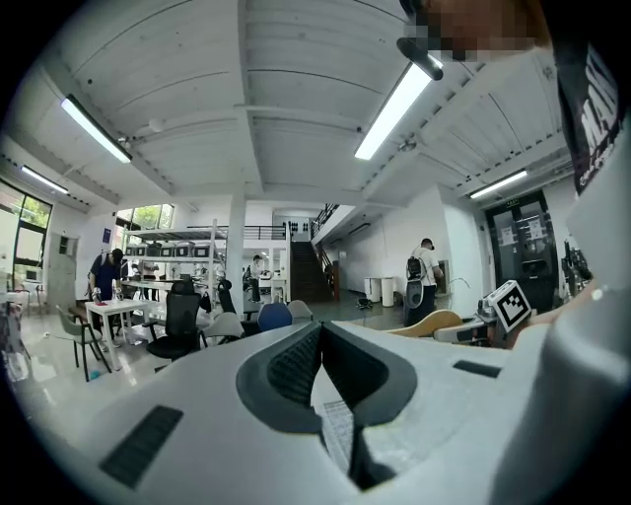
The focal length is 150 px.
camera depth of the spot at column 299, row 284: 4.6 metres.
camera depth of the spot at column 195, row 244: 1.8 metres.
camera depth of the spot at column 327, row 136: 1.6 metres.
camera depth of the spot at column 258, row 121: 1.3 metres.
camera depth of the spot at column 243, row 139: 1.3 metres.
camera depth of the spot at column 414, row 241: 3.0 metres.
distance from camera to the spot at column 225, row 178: 2.3 metres.
